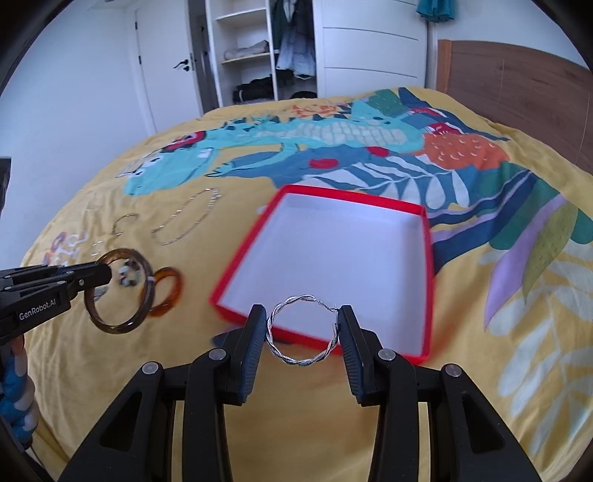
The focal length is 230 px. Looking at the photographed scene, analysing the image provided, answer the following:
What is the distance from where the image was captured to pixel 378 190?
36.0 centimetres

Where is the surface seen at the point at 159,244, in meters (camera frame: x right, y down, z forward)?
(-0.233, -0.014, 0.321)

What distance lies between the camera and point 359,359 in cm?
7.5

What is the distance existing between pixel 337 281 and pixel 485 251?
8.79 inches

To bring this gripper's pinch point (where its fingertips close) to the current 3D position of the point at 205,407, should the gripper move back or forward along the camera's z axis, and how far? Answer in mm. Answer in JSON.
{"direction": "back", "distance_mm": 80}

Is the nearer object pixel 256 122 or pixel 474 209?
pixel 474 209

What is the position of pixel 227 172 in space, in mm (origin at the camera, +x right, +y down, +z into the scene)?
(-163, -176, 458)

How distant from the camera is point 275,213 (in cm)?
32.8

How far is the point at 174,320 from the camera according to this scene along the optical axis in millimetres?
227

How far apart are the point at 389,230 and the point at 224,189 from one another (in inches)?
11.81

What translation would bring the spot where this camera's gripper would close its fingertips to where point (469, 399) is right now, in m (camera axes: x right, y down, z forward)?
(0.052, 0.010, -0.083)

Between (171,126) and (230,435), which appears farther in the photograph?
(171,126)

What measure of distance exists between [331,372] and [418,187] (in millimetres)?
337

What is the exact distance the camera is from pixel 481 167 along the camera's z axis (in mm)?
329

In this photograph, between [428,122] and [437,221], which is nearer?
[437,221]

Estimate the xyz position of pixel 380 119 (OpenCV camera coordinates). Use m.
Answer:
(0.290, -0.495, 0.708)

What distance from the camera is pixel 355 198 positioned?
29.9 cm

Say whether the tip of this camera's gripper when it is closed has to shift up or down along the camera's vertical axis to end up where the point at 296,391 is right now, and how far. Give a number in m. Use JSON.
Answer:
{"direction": "down", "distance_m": 0.085}

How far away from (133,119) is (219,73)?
1.265 metres

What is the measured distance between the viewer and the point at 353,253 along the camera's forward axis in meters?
0.275

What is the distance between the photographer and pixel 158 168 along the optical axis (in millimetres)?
551

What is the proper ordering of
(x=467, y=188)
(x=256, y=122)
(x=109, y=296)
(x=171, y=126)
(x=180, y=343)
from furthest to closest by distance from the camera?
1. (x=171, y=126)
2. (x=256, y=122)
3. (x=467, y=188)
4. (x=109, y=296)
5. (x=180, y=343)

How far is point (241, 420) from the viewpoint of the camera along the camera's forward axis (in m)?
0.153

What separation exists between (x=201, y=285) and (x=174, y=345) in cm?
8.3

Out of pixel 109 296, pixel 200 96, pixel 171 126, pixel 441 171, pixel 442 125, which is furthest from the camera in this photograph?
pixel 171 126

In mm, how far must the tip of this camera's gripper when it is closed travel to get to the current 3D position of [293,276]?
133

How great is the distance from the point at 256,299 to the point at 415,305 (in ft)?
0.555
